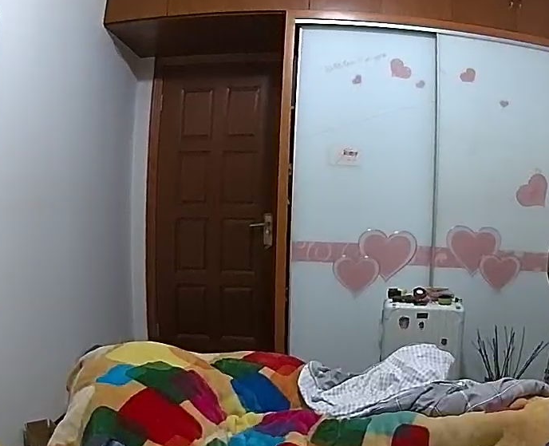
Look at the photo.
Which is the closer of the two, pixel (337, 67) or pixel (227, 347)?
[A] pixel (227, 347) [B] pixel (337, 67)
B
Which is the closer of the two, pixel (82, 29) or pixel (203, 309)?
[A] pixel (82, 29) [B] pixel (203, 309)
A
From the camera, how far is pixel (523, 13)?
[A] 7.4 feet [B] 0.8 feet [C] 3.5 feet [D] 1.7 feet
A
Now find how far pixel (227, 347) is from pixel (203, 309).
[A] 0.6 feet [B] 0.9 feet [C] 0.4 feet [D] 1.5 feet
B
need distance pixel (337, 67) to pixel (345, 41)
0.5 feet
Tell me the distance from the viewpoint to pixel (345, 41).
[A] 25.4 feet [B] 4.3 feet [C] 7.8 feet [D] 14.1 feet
C
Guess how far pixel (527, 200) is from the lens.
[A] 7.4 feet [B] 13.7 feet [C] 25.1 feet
A
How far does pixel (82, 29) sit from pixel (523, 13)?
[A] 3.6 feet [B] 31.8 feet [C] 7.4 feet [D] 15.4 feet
C
